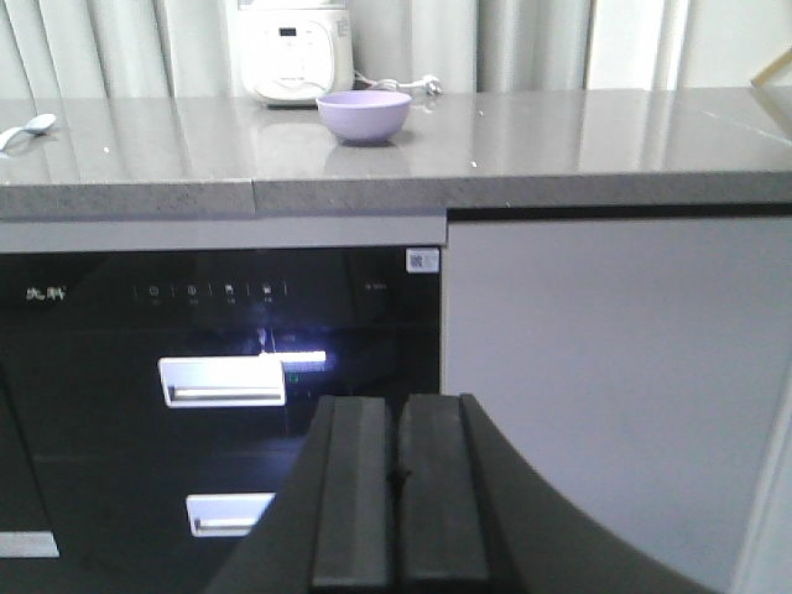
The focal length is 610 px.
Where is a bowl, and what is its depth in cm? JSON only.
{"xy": [361, 116], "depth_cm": 81.8}
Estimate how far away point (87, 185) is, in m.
0.716
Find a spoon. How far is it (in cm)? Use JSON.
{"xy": [42, 123], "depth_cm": 96.1}
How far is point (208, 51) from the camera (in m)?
1.277
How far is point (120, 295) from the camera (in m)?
0.793
